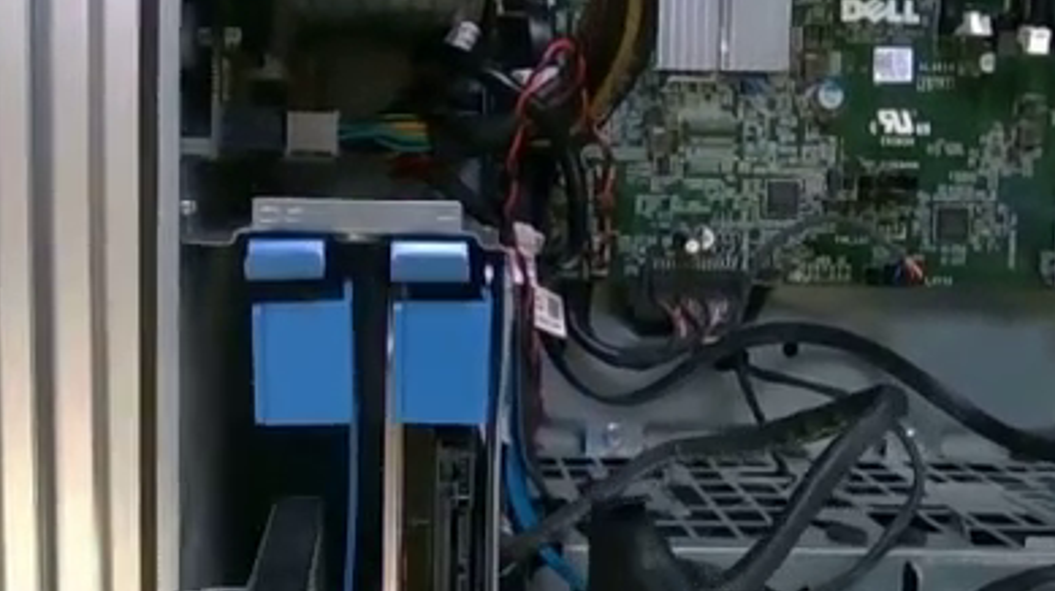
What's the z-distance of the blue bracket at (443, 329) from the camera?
22.5 centimeters.
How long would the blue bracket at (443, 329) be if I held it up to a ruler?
3.9 centimeters.
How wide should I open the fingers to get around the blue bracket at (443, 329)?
2.0 centimeters.
